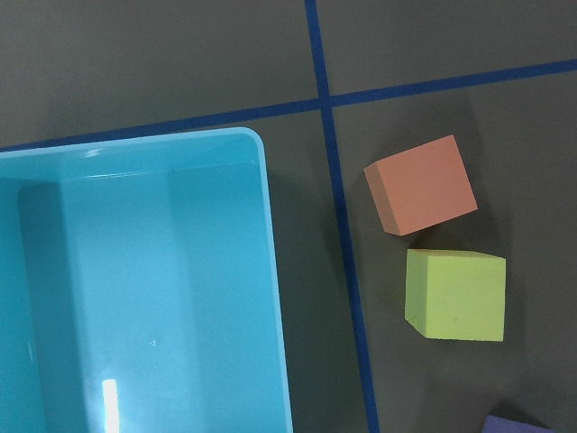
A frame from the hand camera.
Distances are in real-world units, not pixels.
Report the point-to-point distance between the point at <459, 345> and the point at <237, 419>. About 8.4 inches
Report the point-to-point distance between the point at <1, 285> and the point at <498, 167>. About 17.4 inches
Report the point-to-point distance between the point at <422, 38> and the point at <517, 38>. About 3.3 inches
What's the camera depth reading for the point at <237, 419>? About 15.0 inches
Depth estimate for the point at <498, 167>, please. About 14.7 inches
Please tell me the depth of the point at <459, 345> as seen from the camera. About 15.0 inches
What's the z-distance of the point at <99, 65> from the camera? About 14.7 inches
